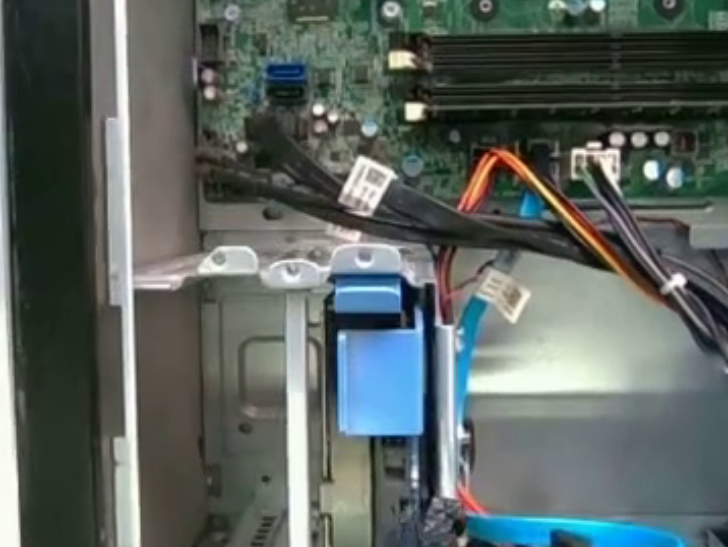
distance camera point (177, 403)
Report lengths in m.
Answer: 0.316
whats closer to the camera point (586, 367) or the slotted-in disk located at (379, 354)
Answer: slotted-in disk located at (379, 354)
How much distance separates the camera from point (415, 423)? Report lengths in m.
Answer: 0.202
